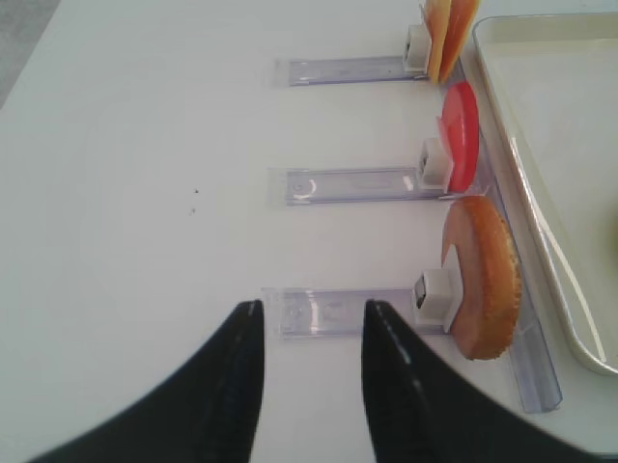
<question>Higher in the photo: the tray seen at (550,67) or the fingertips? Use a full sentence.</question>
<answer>The tray seen at (550,67) is higher in the photo.</answer>
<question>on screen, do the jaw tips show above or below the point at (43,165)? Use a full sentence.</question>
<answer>The jaw tips appear below the point at (43,165) in the photo.</answer>
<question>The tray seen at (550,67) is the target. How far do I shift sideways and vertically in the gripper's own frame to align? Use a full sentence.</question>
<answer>In the end effector's frame, pointing the fingers straight at the tray seen at (550,67) calls for a shift of 22.3 centimetres right and 3.3 centimetres up.</answer>
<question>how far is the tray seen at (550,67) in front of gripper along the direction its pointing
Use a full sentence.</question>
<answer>The approach-axis offset between the TCP and the tray seen at (550,67) is 34.9 centimetres.</answer>
